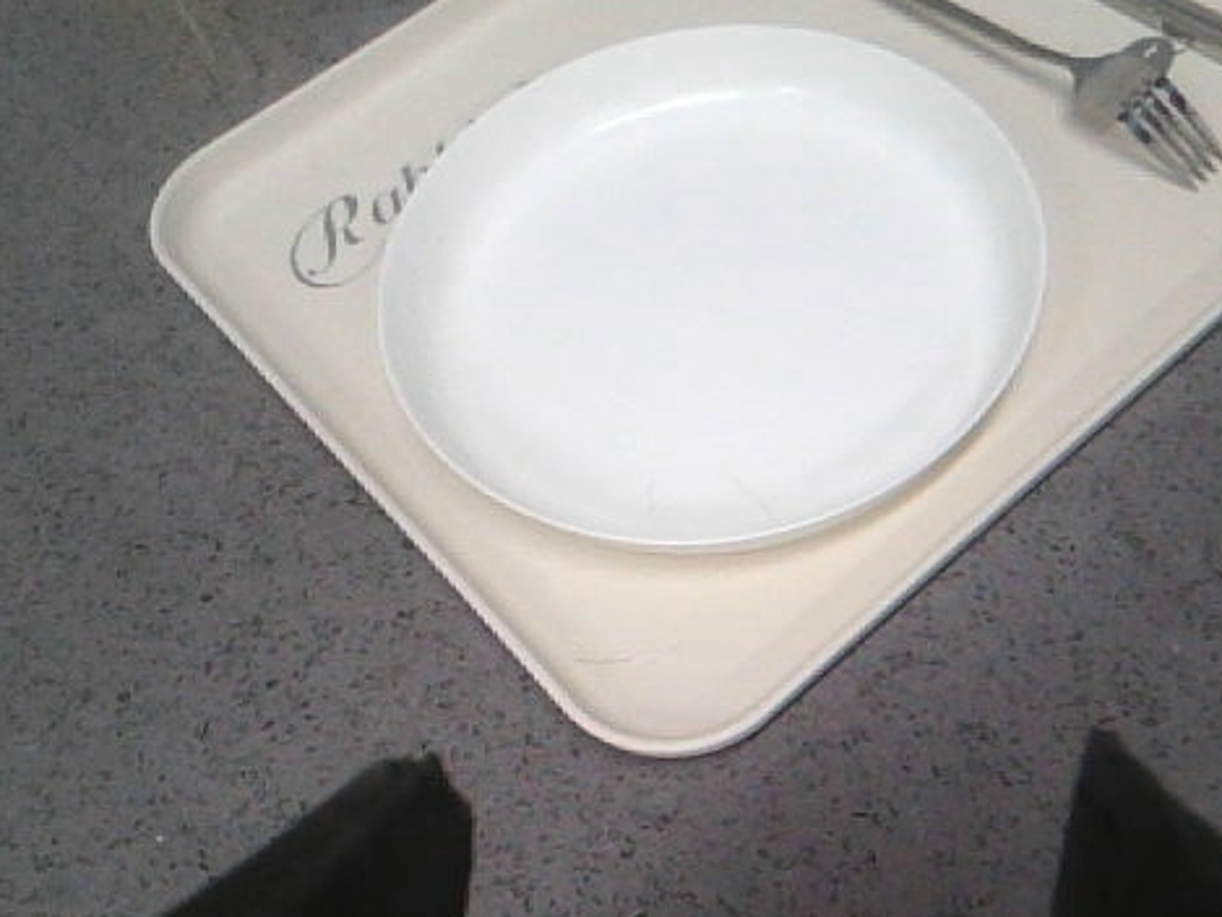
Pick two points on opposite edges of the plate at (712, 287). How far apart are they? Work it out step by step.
Physical size: about 18.3 cm
Edges: (381, 287), (1043, 287)
Size in pixels = 1043 - 381 = 662 px
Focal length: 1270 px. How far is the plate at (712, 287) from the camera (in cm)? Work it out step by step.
Distance from the camera = focal length * physical size / size in pixels = 1270 * 18.3 / 662 = 35.1 cm
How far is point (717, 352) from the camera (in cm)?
35.7
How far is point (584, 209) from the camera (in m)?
0.388
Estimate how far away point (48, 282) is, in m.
0.402
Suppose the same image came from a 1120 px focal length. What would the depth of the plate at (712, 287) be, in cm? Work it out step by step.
Distance from the camera = focal length * physical size / size in pixels = 1120 * 18.3 / 662 = 31.0 cm
